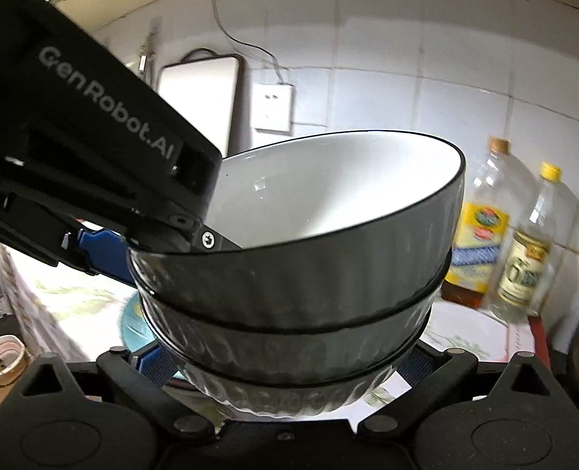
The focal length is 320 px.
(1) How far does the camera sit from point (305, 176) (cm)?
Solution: 15.3 cm
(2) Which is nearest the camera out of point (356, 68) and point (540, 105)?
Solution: point (540, 105)
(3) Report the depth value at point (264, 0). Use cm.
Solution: 52.8 cm
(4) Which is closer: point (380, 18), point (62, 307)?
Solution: point (62, 307)
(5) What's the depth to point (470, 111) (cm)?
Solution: 41.7 cm
